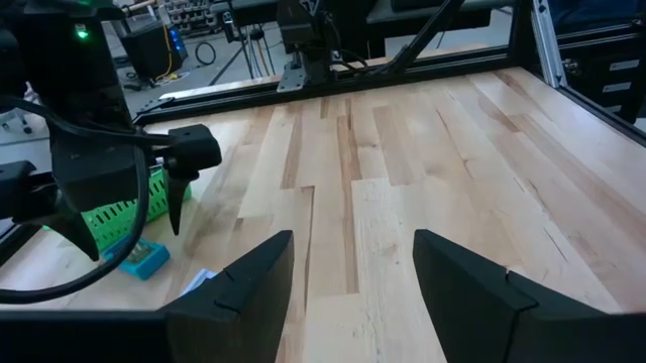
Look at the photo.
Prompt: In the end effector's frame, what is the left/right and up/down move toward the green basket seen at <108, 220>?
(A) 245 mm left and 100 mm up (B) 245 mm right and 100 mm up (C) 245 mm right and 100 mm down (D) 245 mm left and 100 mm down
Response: D

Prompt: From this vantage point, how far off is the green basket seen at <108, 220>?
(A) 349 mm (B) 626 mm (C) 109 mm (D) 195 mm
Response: A

